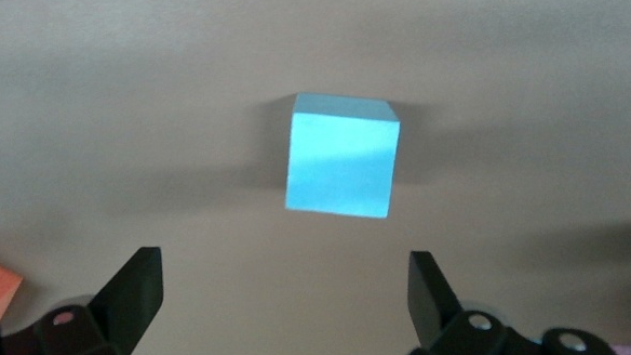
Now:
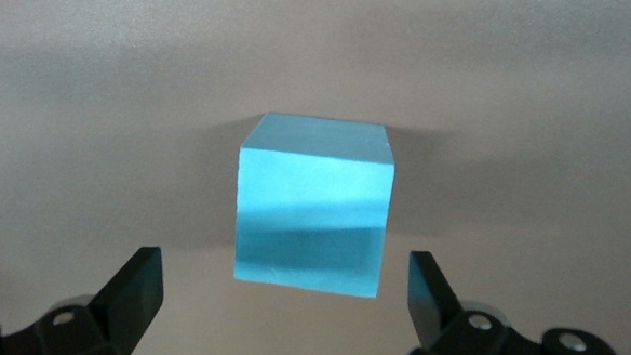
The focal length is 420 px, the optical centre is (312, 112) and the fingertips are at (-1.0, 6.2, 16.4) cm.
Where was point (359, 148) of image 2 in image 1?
[373, 113]
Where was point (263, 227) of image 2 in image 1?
[308, 170]
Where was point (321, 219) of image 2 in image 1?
[349, 162]
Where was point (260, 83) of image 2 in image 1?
[293, 70]
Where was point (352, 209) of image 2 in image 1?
[371, 154]
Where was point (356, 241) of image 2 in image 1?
[373, 178]
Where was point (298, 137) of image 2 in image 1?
[330, 107]
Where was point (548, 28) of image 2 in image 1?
[501, 28]
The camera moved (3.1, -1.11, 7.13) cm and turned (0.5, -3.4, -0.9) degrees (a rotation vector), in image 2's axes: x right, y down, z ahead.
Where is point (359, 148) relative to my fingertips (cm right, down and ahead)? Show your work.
In image 1: (373, 113)
Lens distortion: small
Corrected for the turn = (373, 113) rotated by (-0.5, 3.4, 0.9) degrees = (399, 118)
Disparity in x = 399 - 359 = 40 px
Pixels from centre = 399 - 312 = 87 px
Depth = (focal length * move right - pixels from centre * move ahead) / disparity = (420 * 3.1 - 87 * 7.13) / 40 = (1302 - 620.31) / 40 = 681.69 / 40 = 17.0 cm
Right of the camera = (x - centre x) * depth / focal length = (359 - 312) * 17.0 / 420 = 1.9 cm
Down from the camera = (y - centre y) * depth / focal length = (148 - 112) * 17.0 / 420 = 1.5 cm
Offset = (right, down, depth) - fingertips = (1.9, 1.5, 17.0) - (-1.0, 6.2, 16.4) = (2.9, -4.7, 0.6) cm
Between the fingers? no
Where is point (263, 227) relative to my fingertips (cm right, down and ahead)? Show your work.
In image 1: (308, 170)
Lens distortion: small
Corrected for the turn = (308, 170) rotated by (-0.5, 3.4, 0.9) degrees = (332, 174)
Disparity in x = 332 - 263 = 69 px
Pixels from centre = 332 - 312 = 20 px
Depth = (focal length * move right - pixels from centre * move ahead) / disparity = (420 * 3.1 - 20 * 7.13) / 69 = (1302 - 142.6) / 69 = 1159.4 / 69 = 16.8 cm
Right of the camera = (x - centre x) * depth / focal length = (263 - 312) * 16.8 / 420 = -2.0 cm
Down from the camera = (y - centre y) * depth / focal length = (227 - 112) * 16.8 / 420 = 4.6 cm
Offset = (right, down, depth) - fingertips = (-2.0, 4.6, 16.8) - (-1.0, 6.2, 16.4) = (-1.0, -1.6, 0.4) cm
Between the fingers? maybe
